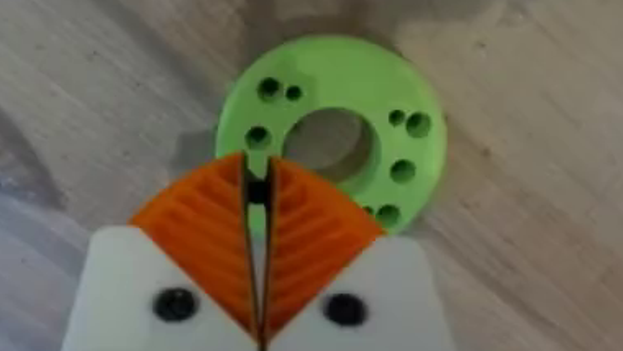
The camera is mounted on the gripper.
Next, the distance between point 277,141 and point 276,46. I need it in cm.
Approx. 3.8cm.
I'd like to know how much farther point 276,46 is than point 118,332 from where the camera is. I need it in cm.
Approx. 10.3cm.
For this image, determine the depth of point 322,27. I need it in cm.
Approx. 23.1cm.
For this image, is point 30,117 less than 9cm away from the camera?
No.
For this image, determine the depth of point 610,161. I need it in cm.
Approx. 26.6cm.
